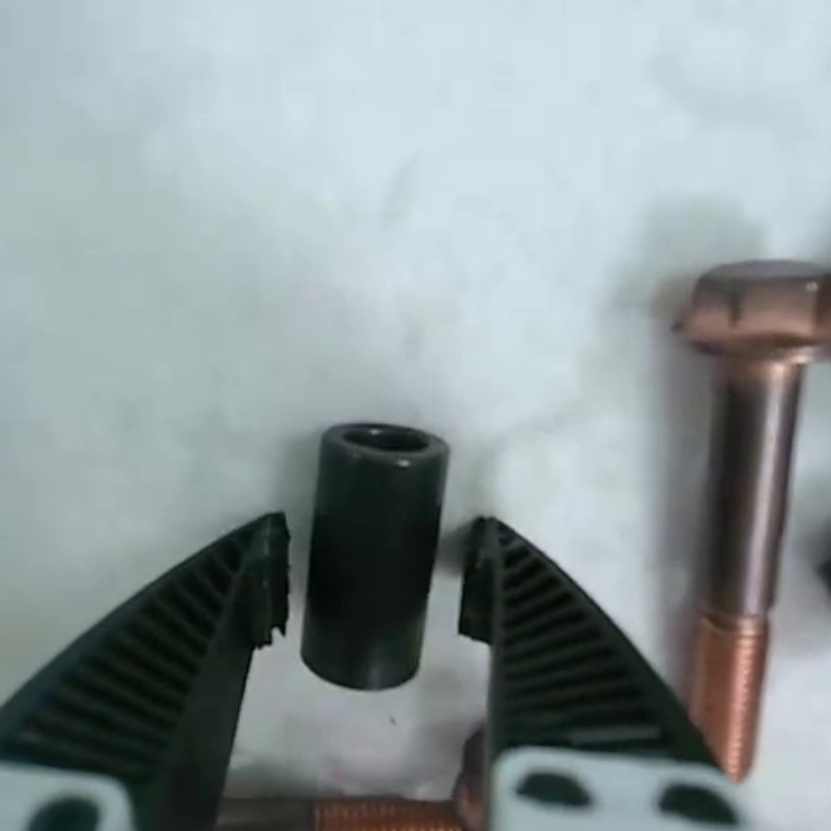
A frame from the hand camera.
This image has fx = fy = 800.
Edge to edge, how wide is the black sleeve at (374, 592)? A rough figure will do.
2 cm
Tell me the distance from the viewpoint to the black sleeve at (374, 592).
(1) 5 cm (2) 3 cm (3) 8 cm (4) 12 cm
4
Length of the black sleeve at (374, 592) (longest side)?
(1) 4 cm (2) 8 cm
1
